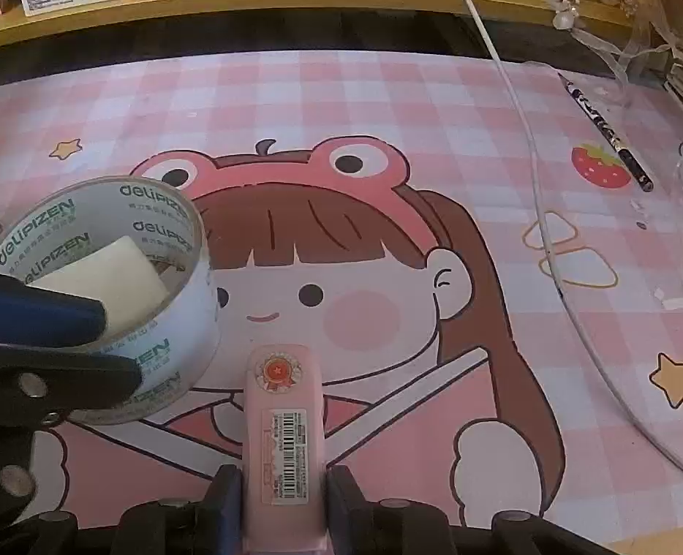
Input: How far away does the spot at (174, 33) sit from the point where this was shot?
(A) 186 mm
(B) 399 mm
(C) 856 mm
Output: B
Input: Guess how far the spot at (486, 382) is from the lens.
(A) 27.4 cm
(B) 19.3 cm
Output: B
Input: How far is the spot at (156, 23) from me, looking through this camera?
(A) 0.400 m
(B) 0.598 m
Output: A
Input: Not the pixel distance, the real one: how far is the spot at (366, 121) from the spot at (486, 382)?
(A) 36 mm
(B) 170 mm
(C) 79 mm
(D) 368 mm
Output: B
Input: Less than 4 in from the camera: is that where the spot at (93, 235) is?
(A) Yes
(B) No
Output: B
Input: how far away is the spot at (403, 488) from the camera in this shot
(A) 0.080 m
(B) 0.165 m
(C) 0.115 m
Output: B
